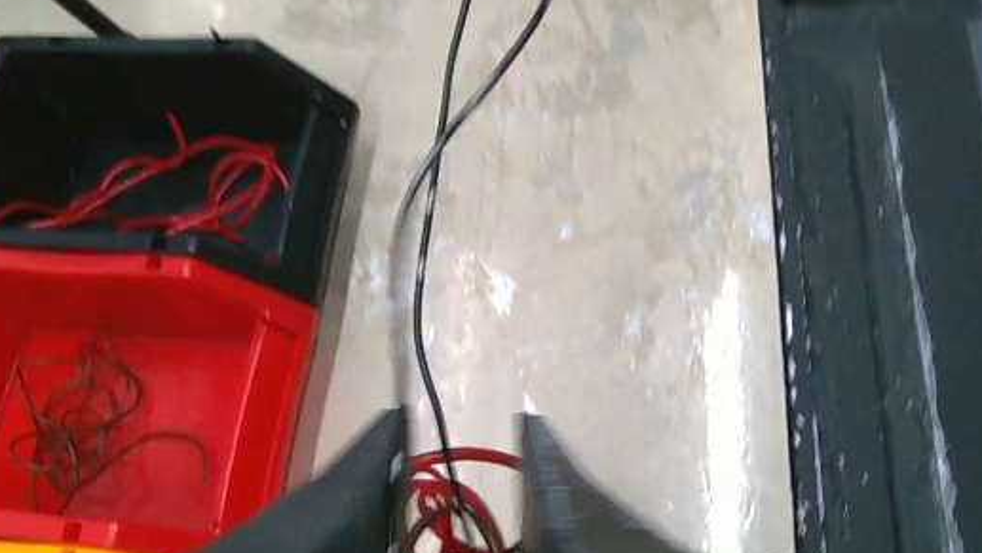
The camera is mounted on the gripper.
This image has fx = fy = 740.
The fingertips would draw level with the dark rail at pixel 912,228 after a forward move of 0.196 metres.
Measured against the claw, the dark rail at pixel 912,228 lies right.
